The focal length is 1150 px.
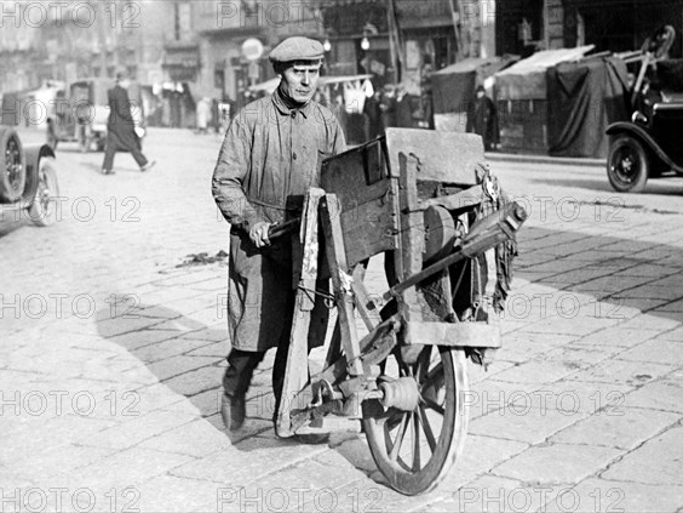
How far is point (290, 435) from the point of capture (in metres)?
4.71

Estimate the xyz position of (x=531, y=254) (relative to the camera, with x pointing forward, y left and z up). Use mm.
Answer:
(10533, -1730, 22)

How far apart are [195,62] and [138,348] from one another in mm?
50159

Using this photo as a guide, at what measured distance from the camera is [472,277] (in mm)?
4221

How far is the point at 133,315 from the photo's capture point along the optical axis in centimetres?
827

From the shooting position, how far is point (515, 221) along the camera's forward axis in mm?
3710

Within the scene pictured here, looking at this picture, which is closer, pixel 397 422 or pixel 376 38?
pixel 397 422

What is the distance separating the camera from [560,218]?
13029 millimetres

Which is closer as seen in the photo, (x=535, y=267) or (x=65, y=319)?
(x=65, y=319)

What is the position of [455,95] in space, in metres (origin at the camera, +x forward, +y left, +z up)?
(28.03, -2.78, 3.91)

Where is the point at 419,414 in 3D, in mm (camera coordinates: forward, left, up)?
(4345, -294, -593)

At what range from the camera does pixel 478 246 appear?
381cm

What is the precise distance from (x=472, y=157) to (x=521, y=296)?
14.5 ft

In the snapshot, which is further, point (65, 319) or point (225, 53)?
point (225, 53)

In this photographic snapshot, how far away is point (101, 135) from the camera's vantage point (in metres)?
29.7

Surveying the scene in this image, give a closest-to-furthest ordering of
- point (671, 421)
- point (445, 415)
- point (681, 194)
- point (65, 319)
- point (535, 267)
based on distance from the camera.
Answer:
point (445, 415) → point (671, 421) → point (65, 319) → point (535, 267) → point (681, 194)

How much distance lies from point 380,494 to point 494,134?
23183 mm

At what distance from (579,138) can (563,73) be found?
143 cm

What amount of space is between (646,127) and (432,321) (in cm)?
1220

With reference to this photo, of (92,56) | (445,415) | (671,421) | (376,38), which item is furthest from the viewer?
(92,56)

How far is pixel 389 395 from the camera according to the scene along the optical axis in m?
4.24

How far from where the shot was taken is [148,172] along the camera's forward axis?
2182cm

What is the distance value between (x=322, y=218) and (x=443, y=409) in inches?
33.6
